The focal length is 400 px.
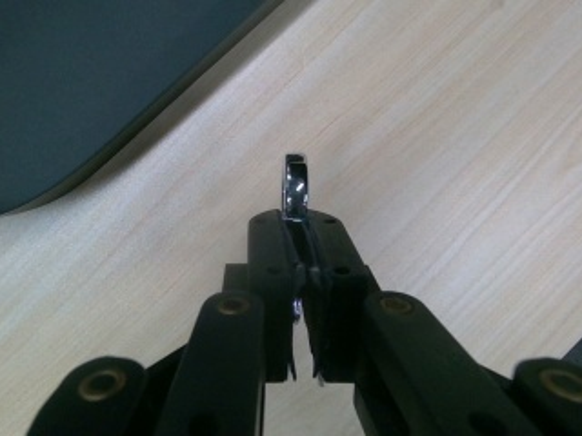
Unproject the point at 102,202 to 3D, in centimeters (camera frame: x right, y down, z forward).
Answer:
(-7.7, -0.6, 15.5)

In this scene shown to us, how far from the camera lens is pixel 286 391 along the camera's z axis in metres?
0.18

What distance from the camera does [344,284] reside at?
8.0cm

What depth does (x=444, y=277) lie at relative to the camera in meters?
0.19

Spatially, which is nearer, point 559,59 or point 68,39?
point 68,39

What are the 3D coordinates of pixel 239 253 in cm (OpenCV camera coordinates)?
(-2.3, 1.5, 17.0)

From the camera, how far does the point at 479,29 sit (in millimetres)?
185

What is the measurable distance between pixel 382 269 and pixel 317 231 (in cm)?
9.5

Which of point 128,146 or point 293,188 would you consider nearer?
point 293,188

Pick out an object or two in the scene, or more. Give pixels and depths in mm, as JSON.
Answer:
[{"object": "small shiny metal clip", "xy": [295, 186], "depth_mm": 114}]

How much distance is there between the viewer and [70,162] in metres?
0.15

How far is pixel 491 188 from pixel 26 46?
0.21 metres

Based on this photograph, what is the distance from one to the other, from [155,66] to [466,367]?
14.8 cm

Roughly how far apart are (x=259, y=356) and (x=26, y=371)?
0.15 metres

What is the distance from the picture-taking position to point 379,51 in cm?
17.5

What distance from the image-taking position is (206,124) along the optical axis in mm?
162

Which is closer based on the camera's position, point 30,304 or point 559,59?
point 30,304

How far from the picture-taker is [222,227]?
168 millimetres
